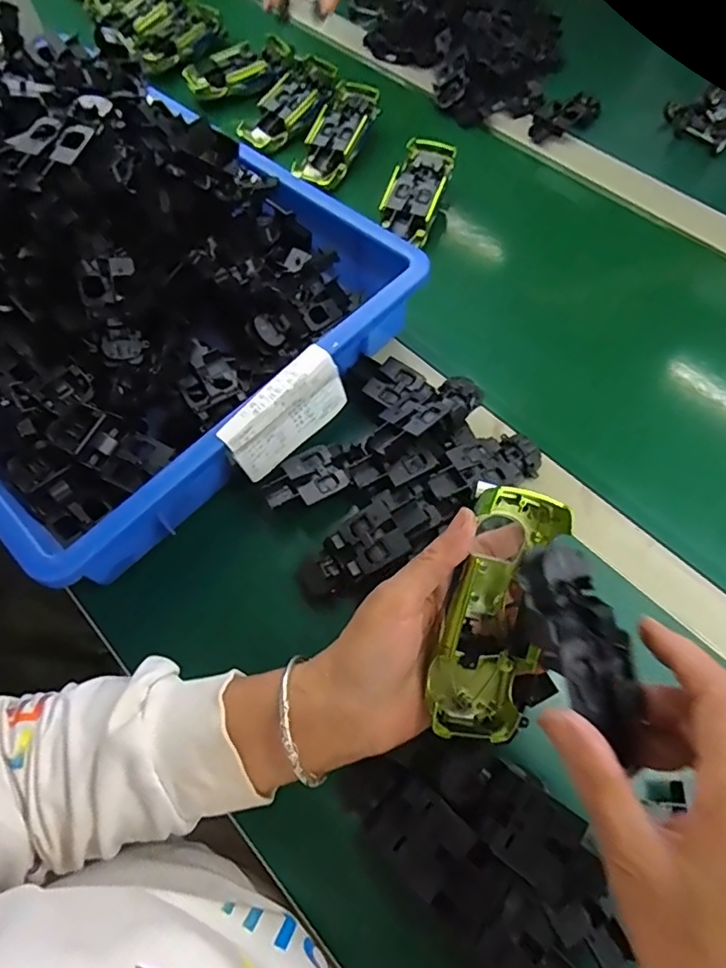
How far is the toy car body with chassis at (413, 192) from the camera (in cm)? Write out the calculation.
Edge pixels: (434, 140), (398, 236)
Real size: about 10.5 cm
Apparent size = sqrt((434 - 398)^2 + (236 - 140)^2) = 103 px
Focal length: about 550 px
Distance = focal length * real size / apparent size = 550 * 10.5 / 103 = 56.1 cm
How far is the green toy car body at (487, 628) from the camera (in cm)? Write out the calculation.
Edge pixels: (517, 487), (475, 739)
Real size: about 13.9 cm
Apparent size = sqrt((517 - 475)^2 + (739 - 487)^2) = 255 px
Distance = focal length * real size / apparent size = 550 * 13.9 / 255 = 30.0 cm
